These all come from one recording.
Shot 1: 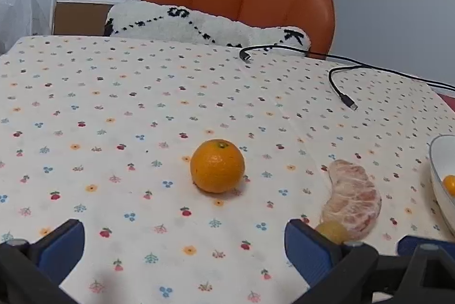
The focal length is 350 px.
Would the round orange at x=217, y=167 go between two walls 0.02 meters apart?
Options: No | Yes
No
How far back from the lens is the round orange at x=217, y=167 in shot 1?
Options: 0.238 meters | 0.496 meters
0.238 meters
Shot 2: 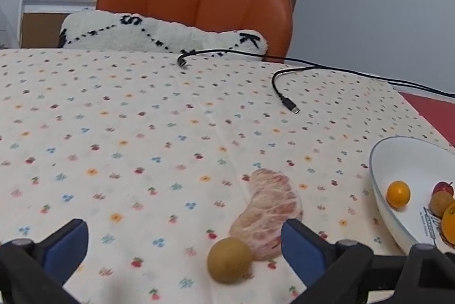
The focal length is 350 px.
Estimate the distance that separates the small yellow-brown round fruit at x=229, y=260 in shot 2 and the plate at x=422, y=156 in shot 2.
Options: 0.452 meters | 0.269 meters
0.269 meters
